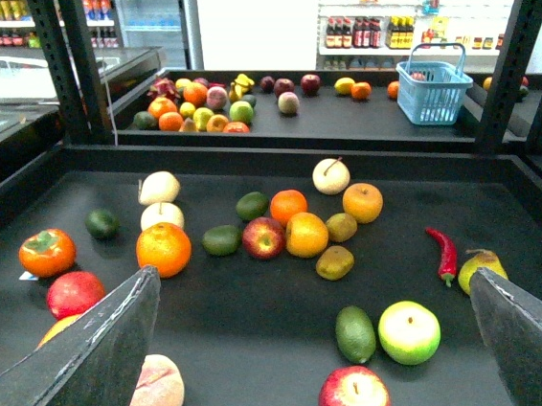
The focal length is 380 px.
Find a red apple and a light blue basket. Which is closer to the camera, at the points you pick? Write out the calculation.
Red apple: at (353, 394), depth ≈ 42.5 cm
Light blue basket: at (430, 101), depth ≈ 132.9 cm
Depths: 42.5 < 132.9
Closer to the camera: red apple
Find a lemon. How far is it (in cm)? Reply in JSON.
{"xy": [343, 85], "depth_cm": 170.0}
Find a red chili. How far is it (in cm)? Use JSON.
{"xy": [447, 271], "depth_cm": 65.7}
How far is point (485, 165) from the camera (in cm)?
95.4
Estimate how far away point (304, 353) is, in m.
0.549
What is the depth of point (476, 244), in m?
0.755
